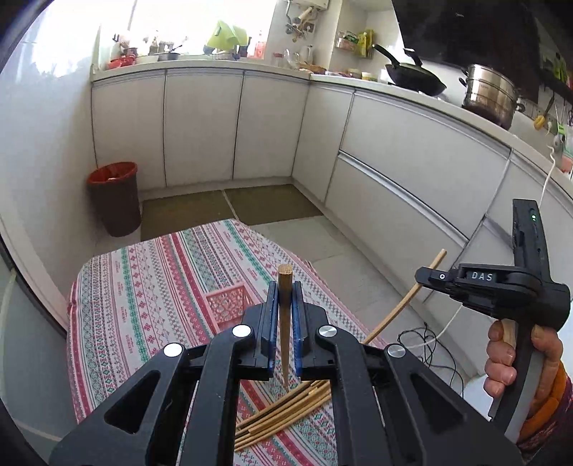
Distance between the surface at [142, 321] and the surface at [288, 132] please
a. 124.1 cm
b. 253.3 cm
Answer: a.
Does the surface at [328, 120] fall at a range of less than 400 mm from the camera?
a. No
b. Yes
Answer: a.
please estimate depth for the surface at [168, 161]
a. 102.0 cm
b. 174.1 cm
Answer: a.
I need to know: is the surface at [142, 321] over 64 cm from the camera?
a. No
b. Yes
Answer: a.
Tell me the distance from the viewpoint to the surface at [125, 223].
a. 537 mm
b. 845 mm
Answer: b.
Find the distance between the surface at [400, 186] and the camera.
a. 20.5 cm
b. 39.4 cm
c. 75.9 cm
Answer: c.
